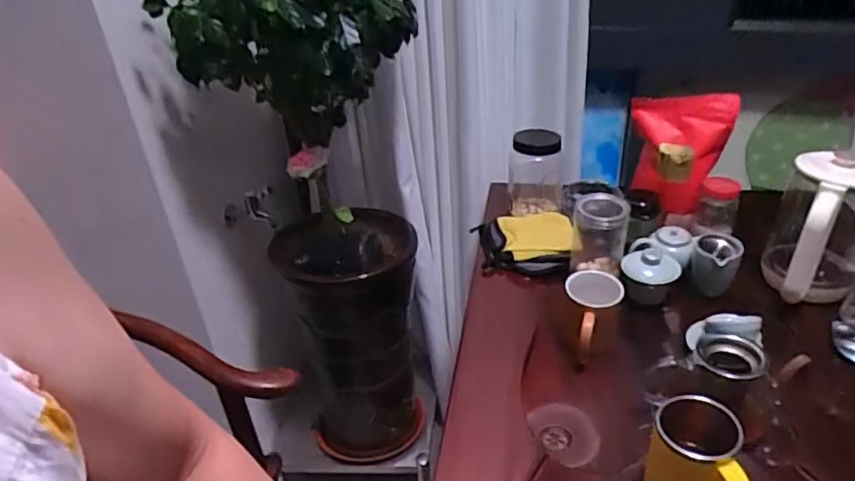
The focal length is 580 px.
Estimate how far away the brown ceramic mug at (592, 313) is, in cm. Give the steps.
Edges: (577, 271), (586, 363)
Actual size ≈ 13.5 cm
Size in pixels = √((586 - 577)² + (363 - 271)²) = 92 px
Depth = focal length × actual size / size in pixels = 580 × 13.5 / 92 = 85.1 cm
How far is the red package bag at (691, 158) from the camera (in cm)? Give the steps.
Edges: (683, 95), (683, 215)
Actual size ≈ 20.6 cm
Size in pixels = 215 - 95 = 120 px
Depth = focal length × actual size / size in pixels = 580 × 20.6 / 120 = 99.6 cm
